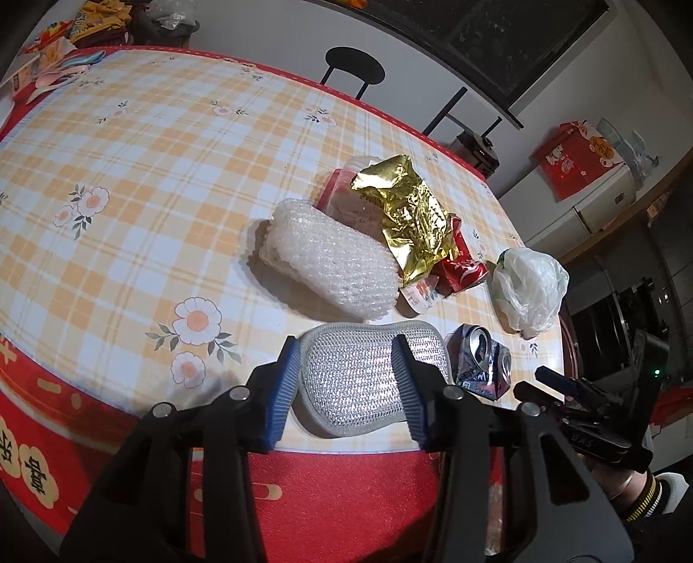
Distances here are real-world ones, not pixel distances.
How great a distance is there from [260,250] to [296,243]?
0.040 m

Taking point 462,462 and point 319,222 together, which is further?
point 319,222

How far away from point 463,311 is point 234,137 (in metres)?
0.373

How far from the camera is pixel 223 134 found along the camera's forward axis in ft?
0.920

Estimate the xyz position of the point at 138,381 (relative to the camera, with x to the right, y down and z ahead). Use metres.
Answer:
(-0.148, 0.074, 0.136)

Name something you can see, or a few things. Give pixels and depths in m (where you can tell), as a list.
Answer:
- white foam net sleeve (328,269)
- yellow-checked table (129,143)
- crumpled gold foil wrapper (412,221): 0.245 m

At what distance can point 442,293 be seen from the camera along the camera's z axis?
1.055ft

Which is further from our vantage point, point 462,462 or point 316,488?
point 316,488

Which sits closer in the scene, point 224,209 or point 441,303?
point 224,209

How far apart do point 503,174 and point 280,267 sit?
2.053 meters

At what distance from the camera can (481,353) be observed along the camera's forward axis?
0.873 feet

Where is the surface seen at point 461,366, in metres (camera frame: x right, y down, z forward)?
(0.124, 0.096, 0.259)

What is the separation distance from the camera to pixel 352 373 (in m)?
0.199

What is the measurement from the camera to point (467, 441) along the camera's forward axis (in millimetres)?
54

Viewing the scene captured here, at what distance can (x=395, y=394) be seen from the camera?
20.7cm

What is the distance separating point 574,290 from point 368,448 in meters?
3.608

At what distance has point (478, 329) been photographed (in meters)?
0.276

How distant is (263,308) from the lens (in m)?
0.211
